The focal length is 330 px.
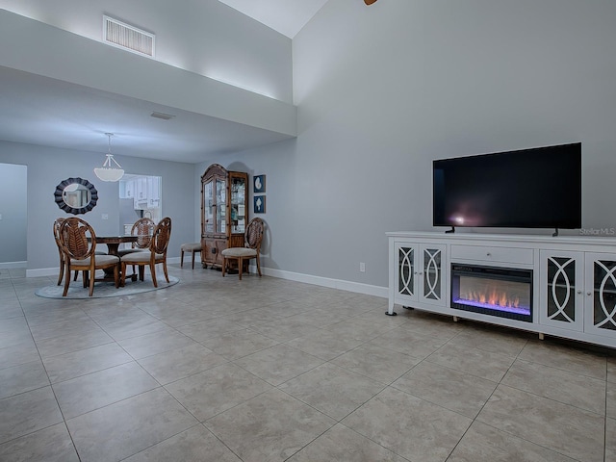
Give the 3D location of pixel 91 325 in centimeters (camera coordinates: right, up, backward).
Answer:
(-202, -89, -306)

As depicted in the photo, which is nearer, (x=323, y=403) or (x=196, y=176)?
(x=323, y=403)

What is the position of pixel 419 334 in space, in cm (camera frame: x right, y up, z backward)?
(97, -90, -285)

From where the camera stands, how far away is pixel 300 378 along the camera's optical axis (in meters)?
2.04

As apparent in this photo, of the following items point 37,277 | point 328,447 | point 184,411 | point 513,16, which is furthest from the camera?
point 37,277

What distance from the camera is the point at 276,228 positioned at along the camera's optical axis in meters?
5.65

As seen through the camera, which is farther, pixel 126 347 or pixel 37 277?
pixel 37 277

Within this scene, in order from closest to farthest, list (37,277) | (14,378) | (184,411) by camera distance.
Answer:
(184,411) < (14,378) < (37,277)

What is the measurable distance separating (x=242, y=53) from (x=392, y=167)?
2.80 metres

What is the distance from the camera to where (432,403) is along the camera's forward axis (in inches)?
69.1

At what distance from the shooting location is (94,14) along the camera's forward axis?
340cm

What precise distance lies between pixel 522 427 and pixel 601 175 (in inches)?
89.6

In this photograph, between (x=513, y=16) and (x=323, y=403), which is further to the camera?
(x=513, y=16)

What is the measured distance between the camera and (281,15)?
4996 mm

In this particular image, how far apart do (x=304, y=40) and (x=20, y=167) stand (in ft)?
21.7

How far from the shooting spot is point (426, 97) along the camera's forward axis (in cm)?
373

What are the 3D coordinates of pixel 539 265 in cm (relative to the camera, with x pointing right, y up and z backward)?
(180, -27, -255)

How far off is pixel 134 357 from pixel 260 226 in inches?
142

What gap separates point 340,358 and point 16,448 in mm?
1748

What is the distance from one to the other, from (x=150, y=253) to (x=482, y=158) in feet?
14.6

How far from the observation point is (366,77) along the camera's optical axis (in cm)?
432

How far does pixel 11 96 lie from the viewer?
3416 mm

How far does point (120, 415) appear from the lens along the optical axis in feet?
5.40
